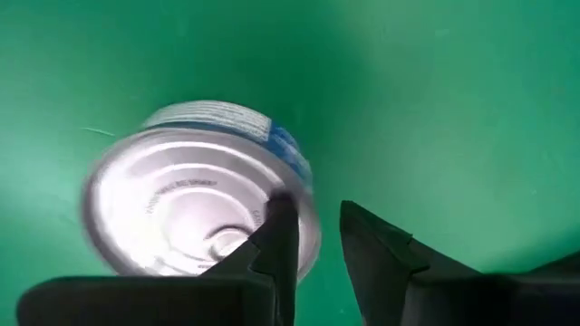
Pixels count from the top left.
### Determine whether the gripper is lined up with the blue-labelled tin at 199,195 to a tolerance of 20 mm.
Nope

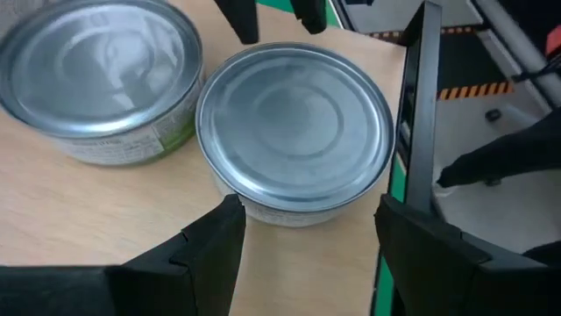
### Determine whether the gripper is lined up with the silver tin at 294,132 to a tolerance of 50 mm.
Yep

